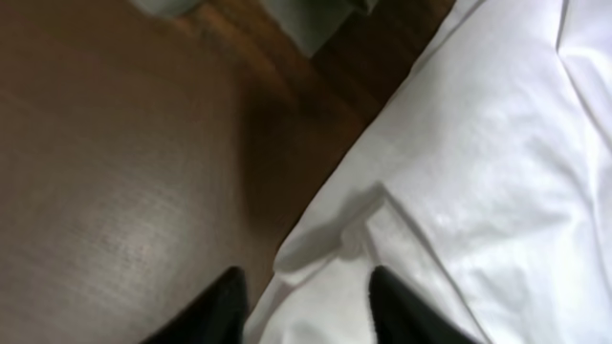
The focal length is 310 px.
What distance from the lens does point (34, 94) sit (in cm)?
13.5

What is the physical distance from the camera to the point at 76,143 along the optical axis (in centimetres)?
14.1

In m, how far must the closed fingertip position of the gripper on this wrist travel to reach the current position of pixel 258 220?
0.074

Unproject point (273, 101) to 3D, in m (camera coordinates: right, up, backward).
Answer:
(-0.018, 0.036, -0.158)

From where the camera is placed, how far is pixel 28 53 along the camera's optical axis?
133mm

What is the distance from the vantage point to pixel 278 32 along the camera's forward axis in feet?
0.506

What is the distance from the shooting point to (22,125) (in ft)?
0.445

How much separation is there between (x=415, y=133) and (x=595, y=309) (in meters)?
0.195

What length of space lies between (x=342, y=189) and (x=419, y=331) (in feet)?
0.378

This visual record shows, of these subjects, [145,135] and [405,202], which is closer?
[145,135]

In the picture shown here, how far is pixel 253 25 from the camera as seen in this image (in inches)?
5.95

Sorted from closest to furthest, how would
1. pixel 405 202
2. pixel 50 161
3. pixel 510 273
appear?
pixel 50 161 < pixel 405 202 < pixel 510 273

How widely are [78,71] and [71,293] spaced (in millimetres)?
105

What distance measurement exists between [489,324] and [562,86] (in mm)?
161

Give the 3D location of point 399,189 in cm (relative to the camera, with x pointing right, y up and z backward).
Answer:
(5.2, -1.0, -17.9)

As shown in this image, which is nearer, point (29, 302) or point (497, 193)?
point (29, 302)

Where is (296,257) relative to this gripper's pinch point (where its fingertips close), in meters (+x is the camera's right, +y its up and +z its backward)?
(-0.005, -0.013, -0.075)

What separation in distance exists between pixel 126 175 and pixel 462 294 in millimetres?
207

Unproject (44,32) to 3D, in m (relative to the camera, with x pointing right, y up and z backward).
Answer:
(-0.114, 0.061, -0.133)

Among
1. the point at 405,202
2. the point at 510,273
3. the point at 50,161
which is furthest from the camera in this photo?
the point at 510,273

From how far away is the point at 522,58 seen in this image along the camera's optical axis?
0.185 meters

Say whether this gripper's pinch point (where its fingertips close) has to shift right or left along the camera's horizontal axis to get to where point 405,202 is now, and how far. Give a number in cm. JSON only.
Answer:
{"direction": "right", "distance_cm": 5.8}

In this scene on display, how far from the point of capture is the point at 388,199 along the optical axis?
17.8 cm

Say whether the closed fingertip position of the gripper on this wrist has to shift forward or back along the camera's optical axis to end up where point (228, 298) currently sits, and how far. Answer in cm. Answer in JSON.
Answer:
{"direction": "back", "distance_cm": 1.9}

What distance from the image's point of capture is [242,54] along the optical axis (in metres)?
0.152

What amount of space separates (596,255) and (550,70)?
0.134 meters

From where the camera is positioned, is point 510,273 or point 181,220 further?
point 510,273
